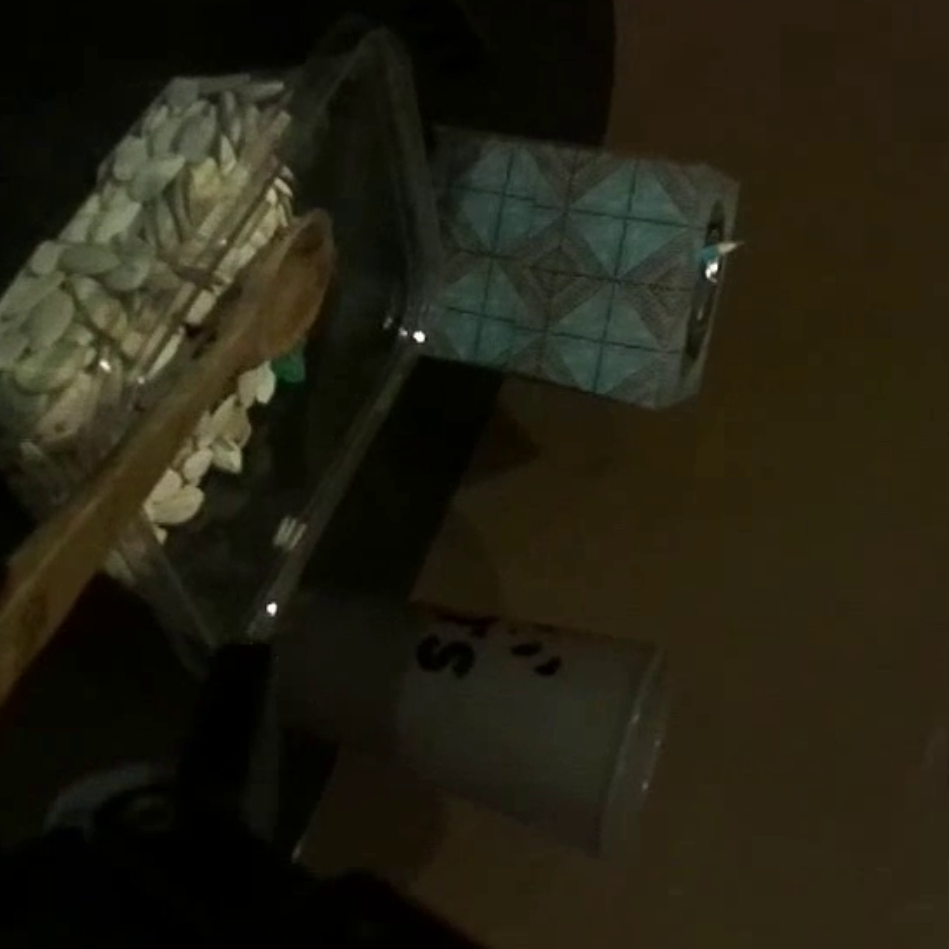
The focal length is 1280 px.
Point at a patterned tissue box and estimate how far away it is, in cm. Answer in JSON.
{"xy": [591, 230], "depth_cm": 56.3}
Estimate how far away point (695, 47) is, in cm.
82.3
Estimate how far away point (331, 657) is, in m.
0.53
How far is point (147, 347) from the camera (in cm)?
36.6
